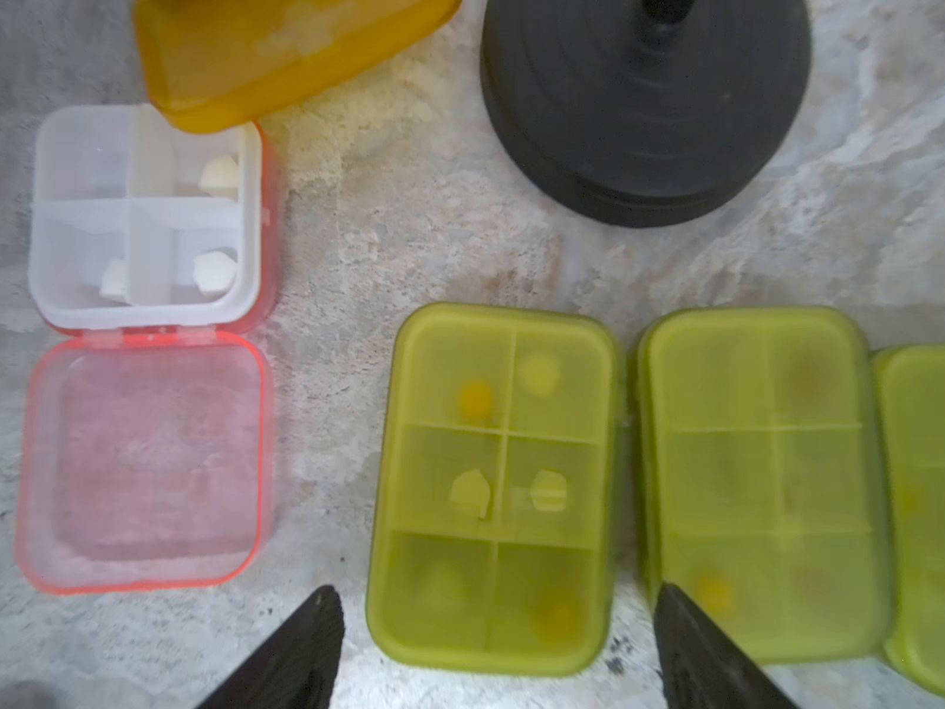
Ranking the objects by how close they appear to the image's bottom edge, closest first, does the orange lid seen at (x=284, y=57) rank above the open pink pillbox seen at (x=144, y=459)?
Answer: No
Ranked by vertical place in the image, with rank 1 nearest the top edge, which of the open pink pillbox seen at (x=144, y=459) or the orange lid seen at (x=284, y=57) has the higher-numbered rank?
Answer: The open pink pillbox
